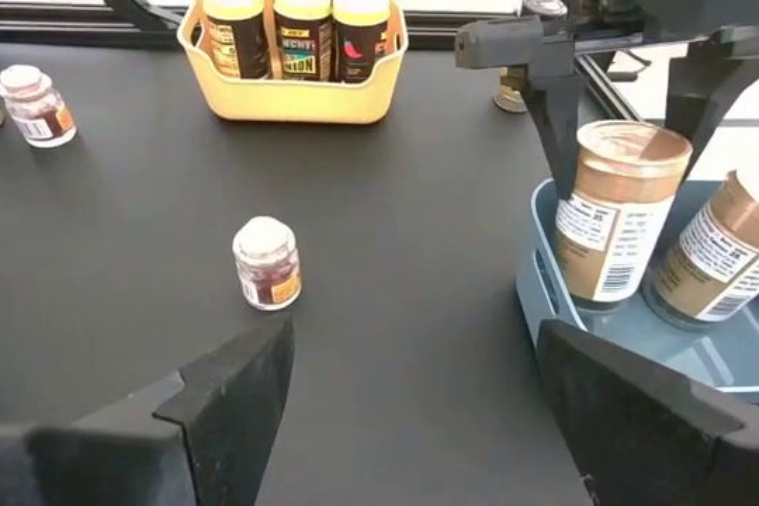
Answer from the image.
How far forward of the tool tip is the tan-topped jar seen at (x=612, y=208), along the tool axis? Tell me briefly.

149 mm ahead.

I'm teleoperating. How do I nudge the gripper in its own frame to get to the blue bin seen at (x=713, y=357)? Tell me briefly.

That's 223 mm to the right, 122 mm down and 173 mm forward.

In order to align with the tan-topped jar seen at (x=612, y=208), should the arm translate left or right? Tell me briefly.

Confirmed: right.

